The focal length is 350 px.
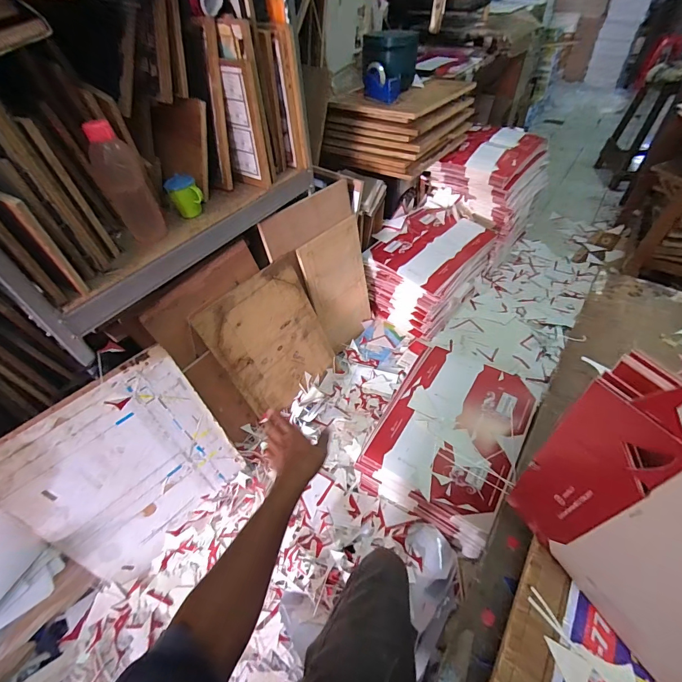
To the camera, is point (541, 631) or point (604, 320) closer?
point (541, 631)

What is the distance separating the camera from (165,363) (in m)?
0.961

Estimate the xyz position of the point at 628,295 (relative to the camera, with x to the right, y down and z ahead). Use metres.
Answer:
(0.612, -0.097, 0.753)

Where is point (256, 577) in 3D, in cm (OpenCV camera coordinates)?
(-10.4, 29.3, 43.8)

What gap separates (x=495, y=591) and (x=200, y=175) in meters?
1.136

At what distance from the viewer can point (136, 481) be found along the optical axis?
3.249ft

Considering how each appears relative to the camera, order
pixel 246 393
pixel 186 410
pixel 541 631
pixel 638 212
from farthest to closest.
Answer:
pixel 638 212
pixel 246 393
pixel 186 410
pixel 541 631

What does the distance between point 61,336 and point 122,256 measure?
247mm

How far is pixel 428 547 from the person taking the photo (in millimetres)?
1050

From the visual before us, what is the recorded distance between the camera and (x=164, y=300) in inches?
40.38

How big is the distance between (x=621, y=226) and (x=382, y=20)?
1761 mm

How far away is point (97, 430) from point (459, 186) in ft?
5.771

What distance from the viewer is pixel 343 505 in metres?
1.146

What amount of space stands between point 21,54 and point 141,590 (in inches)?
52.67

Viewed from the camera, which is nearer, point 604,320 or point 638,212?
point 604,320

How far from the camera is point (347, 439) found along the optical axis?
130.9 centimetres

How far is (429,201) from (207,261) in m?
1.273

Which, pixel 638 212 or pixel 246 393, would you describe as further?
pixel 638 212

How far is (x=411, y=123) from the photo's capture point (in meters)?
1.318

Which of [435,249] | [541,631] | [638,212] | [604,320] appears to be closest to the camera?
[541,631]

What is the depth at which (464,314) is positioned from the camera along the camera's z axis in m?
1.748

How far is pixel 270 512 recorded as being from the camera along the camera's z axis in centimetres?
49.6

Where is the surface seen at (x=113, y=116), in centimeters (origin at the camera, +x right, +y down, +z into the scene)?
(-53.6, -52.8, 83.3)
